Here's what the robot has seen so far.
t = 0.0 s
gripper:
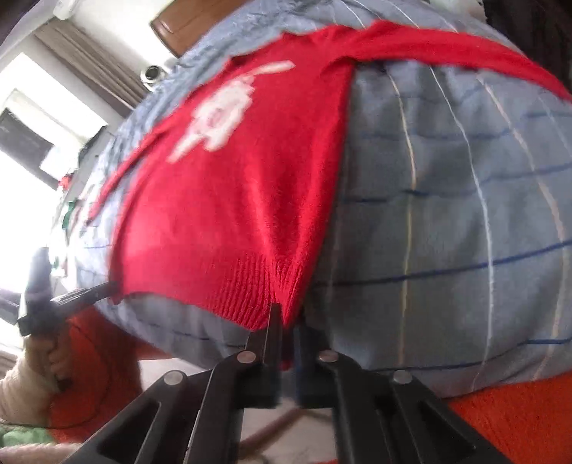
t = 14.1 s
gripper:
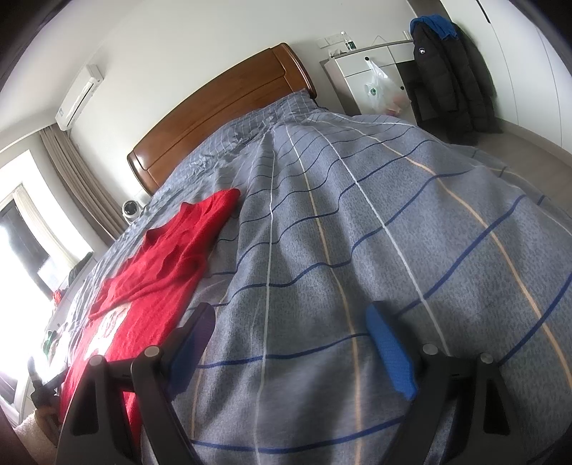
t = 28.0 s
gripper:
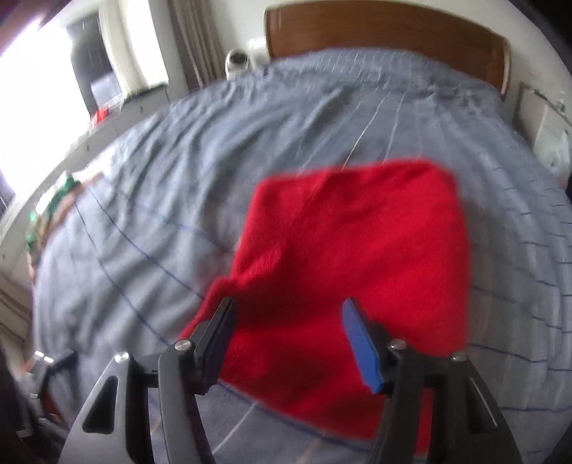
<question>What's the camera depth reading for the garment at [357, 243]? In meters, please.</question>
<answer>0.169</answer>
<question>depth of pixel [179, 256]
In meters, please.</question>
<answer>0.205</answer>
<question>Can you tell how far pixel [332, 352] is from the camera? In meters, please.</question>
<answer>0.128</answer>
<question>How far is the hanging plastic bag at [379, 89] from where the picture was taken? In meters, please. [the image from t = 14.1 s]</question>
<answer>1.010</answer>
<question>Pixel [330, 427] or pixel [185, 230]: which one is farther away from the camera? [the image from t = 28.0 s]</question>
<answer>pixel [185, 230]</answer>
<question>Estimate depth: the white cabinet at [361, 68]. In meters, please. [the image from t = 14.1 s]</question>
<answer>0.981</answer>
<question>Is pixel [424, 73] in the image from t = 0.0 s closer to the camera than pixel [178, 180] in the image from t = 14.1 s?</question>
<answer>yes</answer>
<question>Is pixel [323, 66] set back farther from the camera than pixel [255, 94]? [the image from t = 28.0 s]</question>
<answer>yes</answer>
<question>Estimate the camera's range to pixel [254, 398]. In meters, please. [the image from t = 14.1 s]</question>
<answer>0.094</answer>
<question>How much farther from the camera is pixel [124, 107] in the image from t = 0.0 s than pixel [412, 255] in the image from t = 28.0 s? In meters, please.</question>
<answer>1.598</answer>
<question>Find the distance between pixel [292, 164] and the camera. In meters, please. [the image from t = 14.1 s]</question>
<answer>0.293</answer>
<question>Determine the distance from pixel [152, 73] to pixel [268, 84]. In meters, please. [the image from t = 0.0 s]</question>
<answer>2.236</answer>
